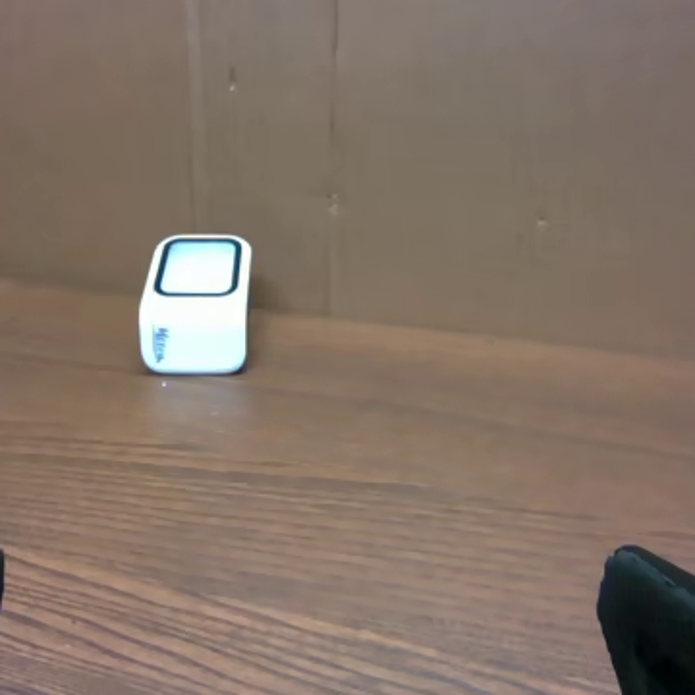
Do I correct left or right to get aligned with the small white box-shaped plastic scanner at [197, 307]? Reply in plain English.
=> Relative to the gripper, the small white box-shaped plastic scanner at [197, 307] is on the left.
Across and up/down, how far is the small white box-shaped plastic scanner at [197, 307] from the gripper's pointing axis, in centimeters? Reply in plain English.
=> In the end effector's frame, pointing the fingers straight at the small white box-shaped plastic scanner at [197, 307] calls for a shift of 9.0 centimeters to the left and 11.6 centimeters down.
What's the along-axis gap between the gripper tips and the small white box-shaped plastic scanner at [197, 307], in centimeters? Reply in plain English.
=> The forward offset of the small white box-shaped plastic scanner at [197, 307] from the gripper's fingertips along the tool axis is 41.1 centimeters.
